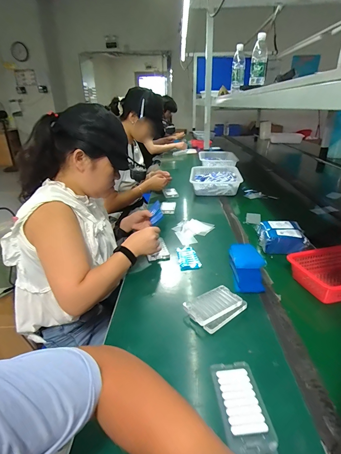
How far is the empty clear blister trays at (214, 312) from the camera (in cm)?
58.0
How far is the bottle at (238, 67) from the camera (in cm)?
134.1
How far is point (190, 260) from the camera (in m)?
0.79
